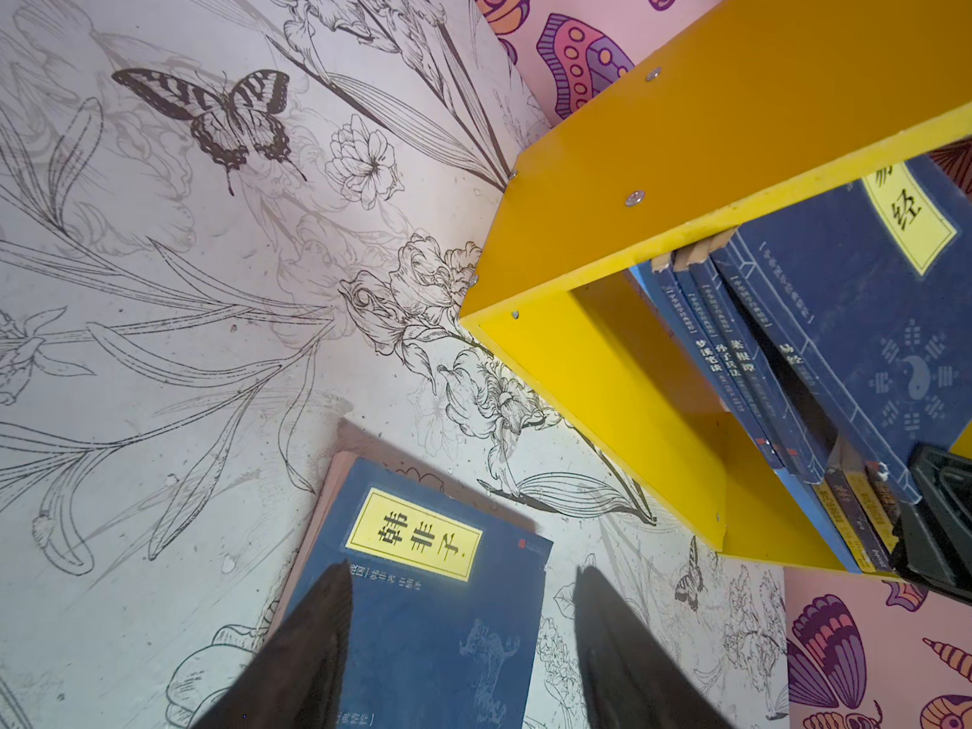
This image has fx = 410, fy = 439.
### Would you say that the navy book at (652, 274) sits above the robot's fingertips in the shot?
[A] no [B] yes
[B]

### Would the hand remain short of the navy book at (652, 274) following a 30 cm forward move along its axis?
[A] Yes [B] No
[B]

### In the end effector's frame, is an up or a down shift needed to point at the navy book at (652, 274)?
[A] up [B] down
[A]

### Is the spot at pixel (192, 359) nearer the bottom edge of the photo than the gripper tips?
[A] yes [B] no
[B]

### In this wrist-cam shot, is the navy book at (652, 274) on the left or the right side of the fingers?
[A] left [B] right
[B]

